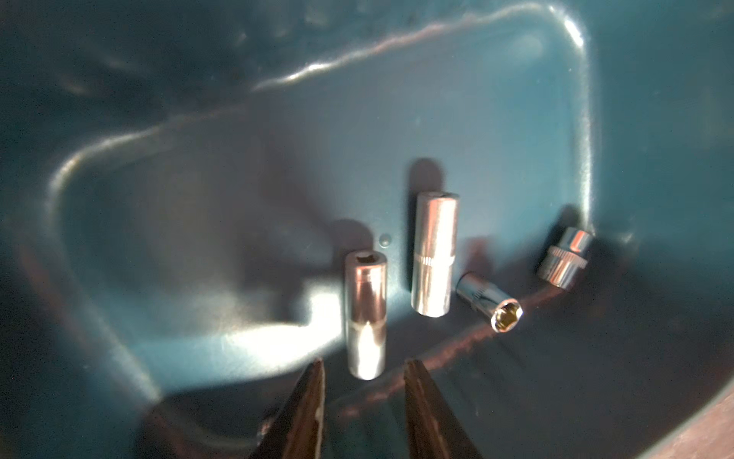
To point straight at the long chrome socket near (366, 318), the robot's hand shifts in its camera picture up.
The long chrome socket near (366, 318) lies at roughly 10.1 centimetres from the camera.
